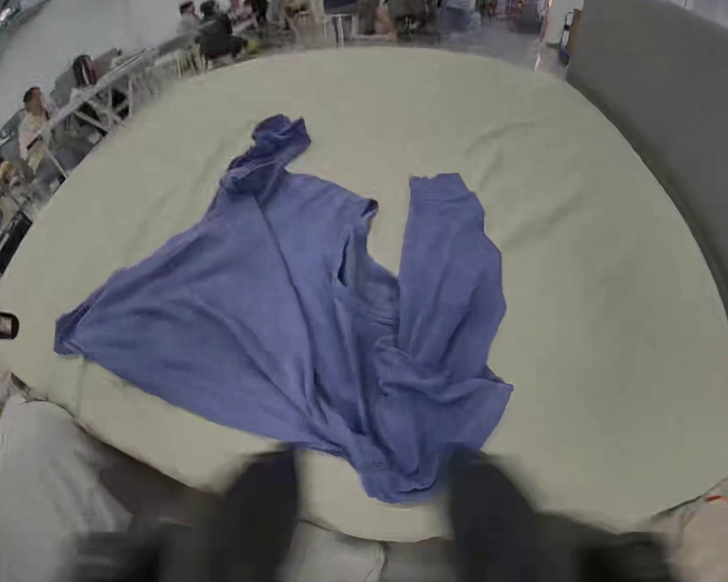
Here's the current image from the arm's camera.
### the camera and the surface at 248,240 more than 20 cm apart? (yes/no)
Yes.

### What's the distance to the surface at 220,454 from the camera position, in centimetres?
Around 24.1 cm.

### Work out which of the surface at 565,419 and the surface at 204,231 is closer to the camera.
The surface at 565,419.

